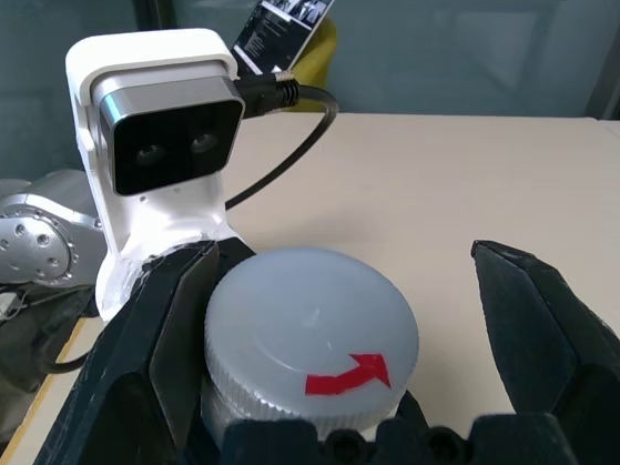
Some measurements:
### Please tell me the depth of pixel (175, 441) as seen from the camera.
82 millimeters.

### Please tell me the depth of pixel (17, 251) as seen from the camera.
198 millimeters.

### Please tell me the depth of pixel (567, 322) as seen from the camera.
83 millimeters.

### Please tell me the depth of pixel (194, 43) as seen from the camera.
143 millimeters.

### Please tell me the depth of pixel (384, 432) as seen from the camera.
61 millimeters.

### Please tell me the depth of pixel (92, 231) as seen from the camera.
197 millimeters.

